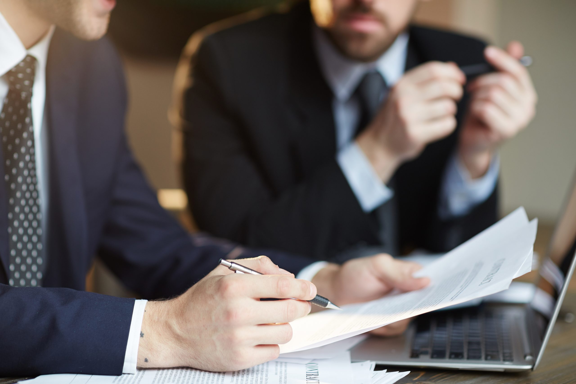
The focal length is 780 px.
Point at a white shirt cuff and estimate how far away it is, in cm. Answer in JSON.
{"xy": [134, 337], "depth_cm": 73.9}
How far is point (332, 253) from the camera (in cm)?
127.2
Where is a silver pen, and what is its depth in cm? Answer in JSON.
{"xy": [247, 270], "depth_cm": 74.5}
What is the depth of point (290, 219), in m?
1.279
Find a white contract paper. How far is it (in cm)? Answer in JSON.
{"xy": [444, 286], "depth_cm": 81.6}
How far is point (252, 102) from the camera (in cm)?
144.4
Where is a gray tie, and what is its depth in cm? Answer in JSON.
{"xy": [368, 110], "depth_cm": 142.9}
